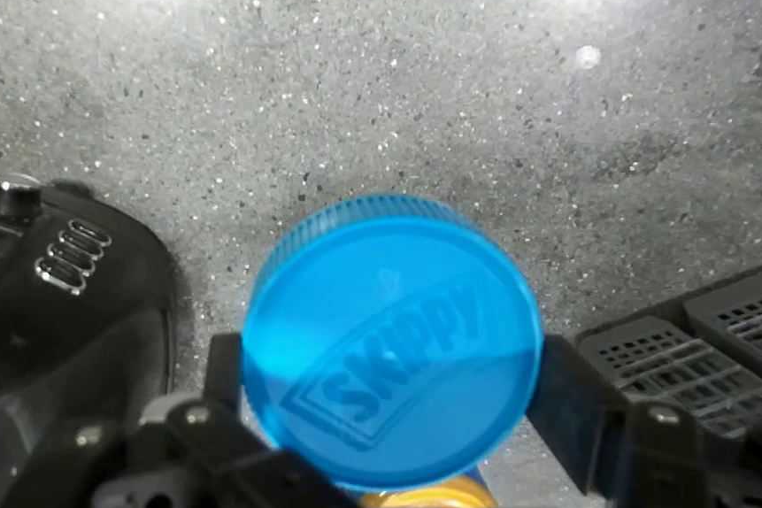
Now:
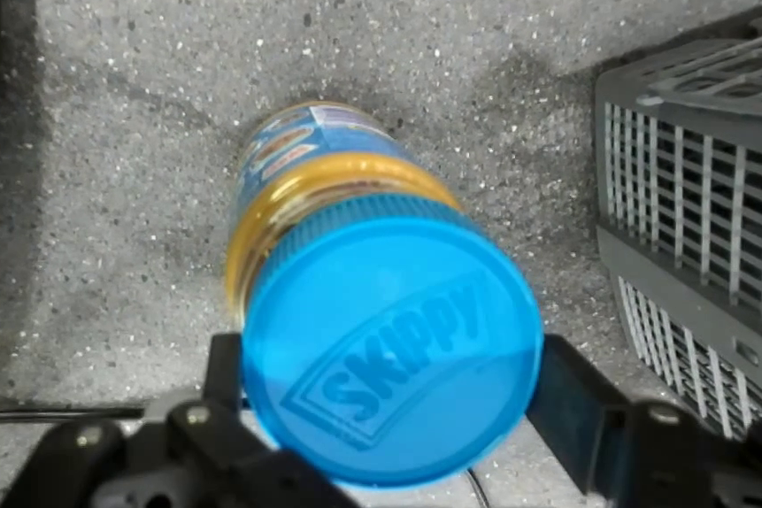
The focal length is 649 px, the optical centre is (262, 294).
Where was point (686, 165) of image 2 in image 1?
hidden
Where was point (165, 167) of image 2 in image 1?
hidden
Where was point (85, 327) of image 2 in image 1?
out of view
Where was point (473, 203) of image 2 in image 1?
hidden
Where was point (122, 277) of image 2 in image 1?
hidden
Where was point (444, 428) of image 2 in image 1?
moved
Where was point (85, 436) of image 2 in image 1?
on the gripper
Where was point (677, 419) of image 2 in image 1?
on the gripper
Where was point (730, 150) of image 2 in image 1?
hidden
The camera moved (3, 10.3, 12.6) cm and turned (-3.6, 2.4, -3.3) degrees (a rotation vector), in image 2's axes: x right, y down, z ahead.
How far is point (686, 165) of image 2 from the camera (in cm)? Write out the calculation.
In image 1: hidden, so can't triangulate
Depth by eye: about 21.5 cm
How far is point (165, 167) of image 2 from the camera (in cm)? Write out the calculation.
In image 1: hidden, so can't triangulate
Depth by eye: about 27.7 cm
